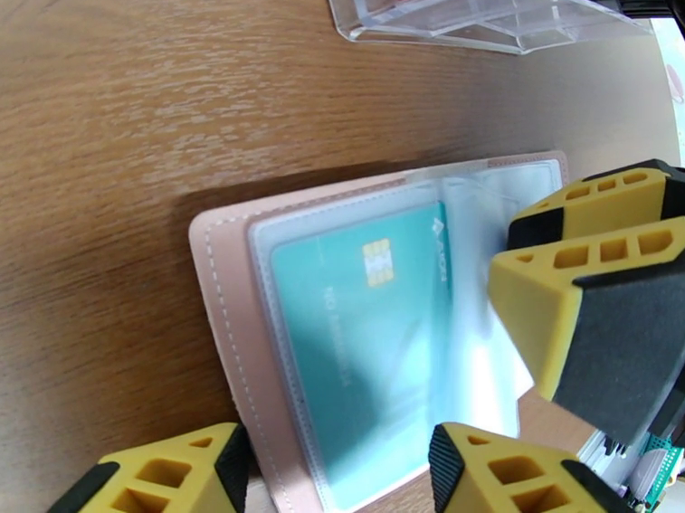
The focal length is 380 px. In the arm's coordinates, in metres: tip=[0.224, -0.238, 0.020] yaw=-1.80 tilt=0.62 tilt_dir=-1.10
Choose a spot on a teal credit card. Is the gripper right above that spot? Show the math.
Teal credit card: at (363, 342)
Spot straight below the gripper: (339, 422)
Offset right in the image ≈ 0.007 m
Offset up in the image ≈ 0.022 m
Image right, in the arm's axes = (cos(yaw), sin(yaw)) = (cos(-1.80), sin(-1.80)) = (-0.227, -0.974)
Image up, in the arm's axes = (-sin(yaw), cos(yaw)) = (0.974, -0.227)
Move = offset right × image right + offset up × image up = 0.007 × (-0.227, -0.974) + 0.022 × (0.974, -0.227) = (0.020, -0.012) m
Goal = tip + move = (0.224, -0.238) + (0.020, -0.012) = (0.244, -0.250) m
Distance to move = √(0.020² + (-0.012)²) = 0.023 m
Lined up (within 0.02 m)? 0.023 ≥ 0.02, so no
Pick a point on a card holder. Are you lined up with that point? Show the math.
Card holder: at (221, 261)
Spot straight below the gripper: (339, 422)
Offset right in the image ≈ -0.029 m
Offset up in the image ≈ 0.046 m
Image right, in the arm's axes = (cos(yaw), sin(yaw)) = (cos(-1.80), sin(-1.80)) = (-0.227, -0.974)
Image up, in the arm's axes = (-sin(yaw), cos(yaw)) = (0.974, -0.227)
Move = offset right × image right + offset up × image up = -0.029 × (-0.227, -0.974) + 0.046 × (0.974, -0.227) = (0.051, 0.018) m
Goal = tip + move = (0.224, -0.238) + (0.051, 0.018) = (0.275, -0.220) m
Distance to move = √(0.051² + 0.018²) = 0.054 m
Lined up (within 0.02 m)? 0.054 ≥ 0.02, so no
